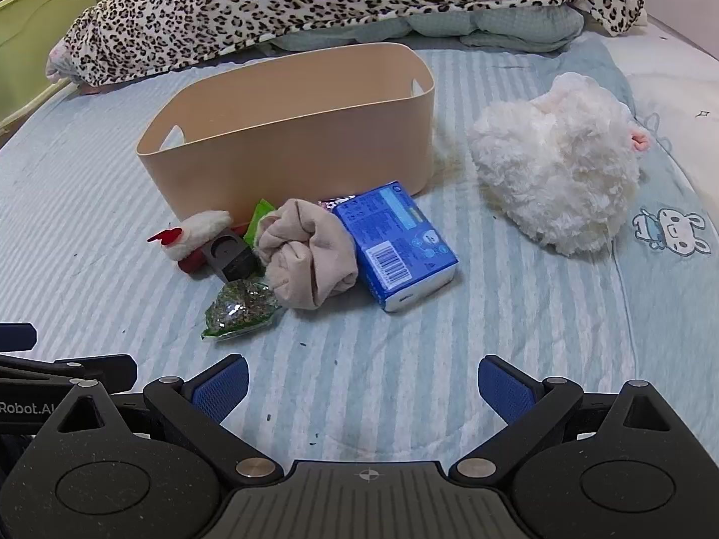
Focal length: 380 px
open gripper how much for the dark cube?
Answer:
0.036 m wide.
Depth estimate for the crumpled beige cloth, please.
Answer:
It's about 0.258 m away.
